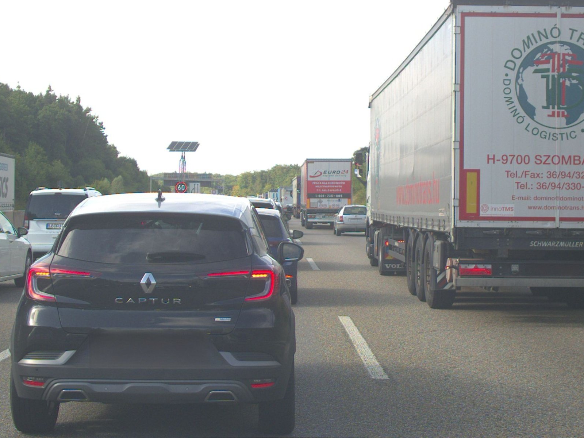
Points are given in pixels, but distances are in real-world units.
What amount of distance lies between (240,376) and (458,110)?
8340mm

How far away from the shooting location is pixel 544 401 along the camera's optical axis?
979cm

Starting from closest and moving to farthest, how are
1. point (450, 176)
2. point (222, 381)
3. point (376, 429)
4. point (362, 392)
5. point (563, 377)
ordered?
point (222, 381) < point (376, 429) < point (362, 392) < point (563, 377) < point (450, 176)

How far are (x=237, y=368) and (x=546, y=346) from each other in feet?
23.0

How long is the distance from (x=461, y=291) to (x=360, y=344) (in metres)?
4.08

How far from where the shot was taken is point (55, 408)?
285 inches

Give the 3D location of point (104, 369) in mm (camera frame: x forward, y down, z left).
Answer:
(7342, 881, 1104)

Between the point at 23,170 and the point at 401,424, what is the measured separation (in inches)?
2538

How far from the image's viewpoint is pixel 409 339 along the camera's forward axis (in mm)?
14030

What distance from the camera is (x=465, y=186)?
14.9 metres

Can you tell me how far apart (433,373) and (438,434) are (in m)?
3.00

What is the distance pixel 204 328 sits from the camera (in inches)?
282

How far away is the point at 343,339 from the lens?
552 inches

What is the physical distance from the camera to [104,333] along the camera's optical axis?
723cm

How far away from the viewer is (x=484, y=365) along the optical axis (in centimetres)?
1195

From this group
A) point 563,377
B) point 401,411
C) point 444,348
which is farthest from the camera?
point 444,348

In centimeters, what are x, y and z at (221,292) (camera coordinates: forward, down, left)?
(737, 43, 41)

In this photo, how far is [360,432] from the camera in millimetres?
8190

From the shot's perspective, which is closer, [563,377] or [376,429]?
[376,429]

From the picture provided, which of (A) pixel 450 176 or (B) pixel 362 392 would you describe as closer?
(B) pixel 362 392

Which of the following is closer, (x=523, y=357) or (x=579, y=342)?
(x=523, y=357)

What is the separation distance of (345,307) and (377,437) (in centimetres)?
1014

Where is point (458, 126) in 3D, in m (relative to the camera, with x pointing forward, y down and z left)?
(15.05, -1.10, -2.00)
